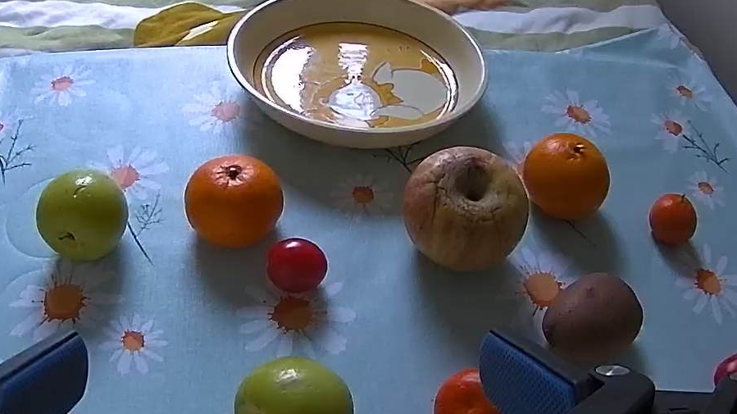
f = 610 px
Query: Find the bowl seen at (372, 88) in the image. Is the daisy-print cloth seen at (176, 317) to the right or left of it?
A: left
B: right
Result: A: left
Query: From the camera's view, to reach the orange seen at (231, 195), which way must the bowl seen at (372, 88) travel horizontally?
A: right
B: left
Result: B: left
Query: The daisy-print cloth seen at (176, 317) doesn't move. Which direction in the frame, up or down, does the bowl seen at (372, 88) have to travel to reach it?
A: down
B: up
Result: A: down
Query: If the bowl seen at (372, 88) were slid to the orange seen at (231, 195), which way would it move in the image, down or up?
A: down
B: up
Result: A: down
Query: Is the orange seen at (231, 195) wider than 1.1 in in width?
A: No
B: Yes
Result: B: Yes
